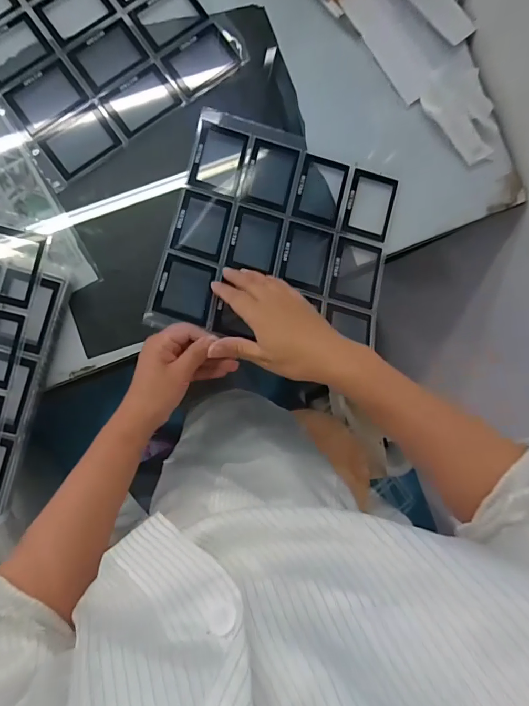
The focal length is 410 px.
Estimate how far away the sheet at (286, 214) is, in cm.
50.5
